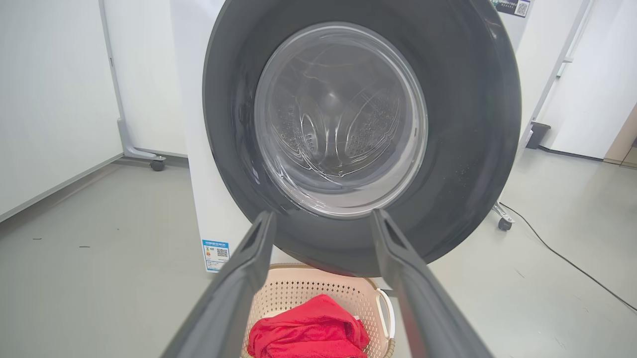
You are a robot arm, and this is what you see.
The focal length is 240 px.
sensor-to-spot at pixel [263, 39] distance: 388 mm
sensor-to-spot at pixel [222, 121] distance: 453 mm
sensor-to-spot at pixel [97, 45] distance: 916 mm
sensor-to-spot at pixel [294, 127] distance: 494 mm
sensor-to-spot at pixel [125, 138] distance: 1136 mm
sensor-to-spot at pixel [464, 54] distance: 269 mm
